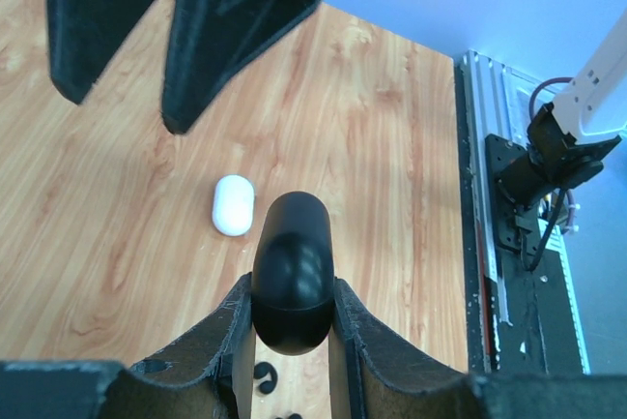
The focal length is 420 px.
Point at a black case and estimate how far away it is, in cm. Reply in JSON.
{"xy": [293, 242], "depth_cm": 12.3}
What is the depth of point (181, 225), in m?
0.409
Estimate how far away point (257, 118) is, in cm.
50.8
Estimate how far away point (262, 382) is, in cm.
35.8
